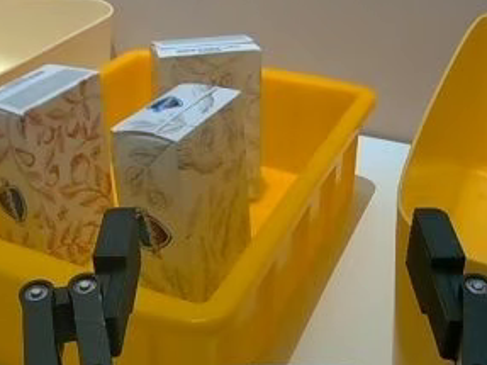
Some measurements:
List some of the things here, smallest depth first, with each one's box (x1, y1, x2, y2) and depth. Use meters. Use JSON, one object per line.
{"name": "patterned cardboard box", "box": [112, 85, 249, 302], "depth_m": 0.278}
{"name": "patterned cardboard box", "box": [151, 36, 263, 197], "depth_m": 0.384}

